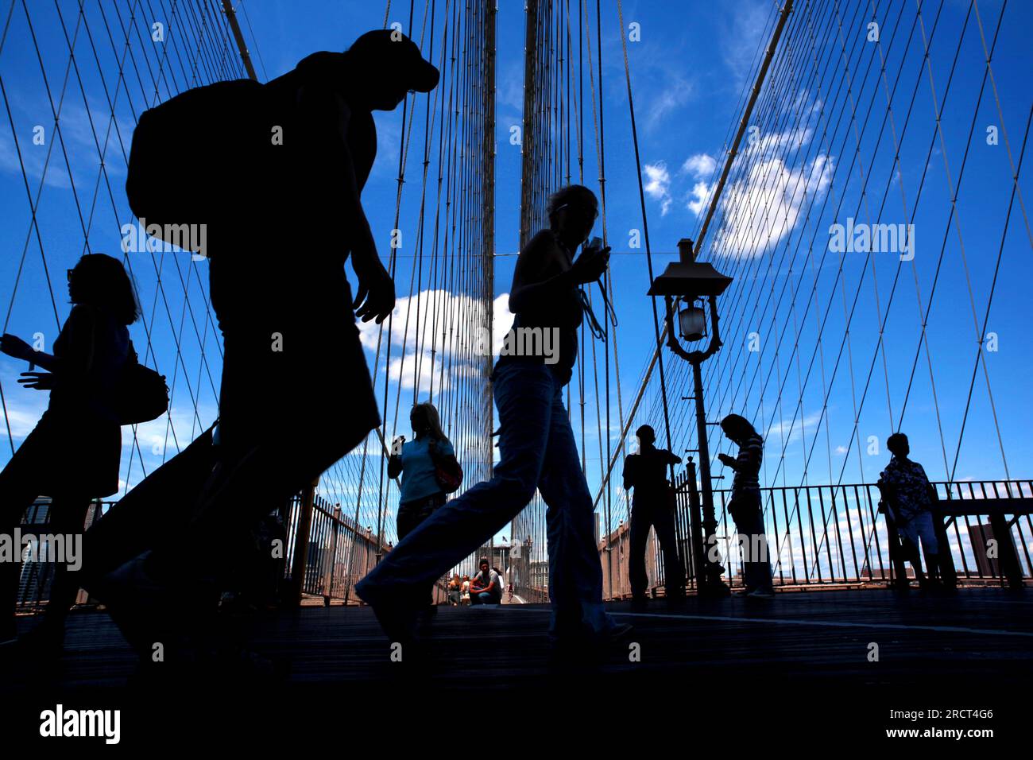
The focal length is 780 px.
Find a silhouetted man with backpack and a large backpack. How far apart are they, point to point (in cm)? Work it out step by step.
Silhouetted man with backpack: pixel (267, 294), depth ≈ 193.4 cm
Large backpack: pixel (195, 154), depth ≈ 196.4 cm
Difference in the image plane ≈ 40.2 cm
Depth difference = 196.4 − 193.4 = 3.0 cm
Distance = √(difference in the image plane² + depth difference²) = √(40.2² + 3.0²) = 40.3 cm
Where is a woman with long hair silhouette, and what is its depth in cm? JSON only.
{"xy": [525, 450], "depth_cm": 262.0}
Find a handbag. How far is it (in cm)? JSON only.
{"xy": [140, 392], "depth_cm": 322.8}
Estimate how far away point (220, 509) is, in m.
1.823
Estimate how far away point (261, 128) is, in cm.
197.9
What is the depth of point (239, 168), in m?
1.960
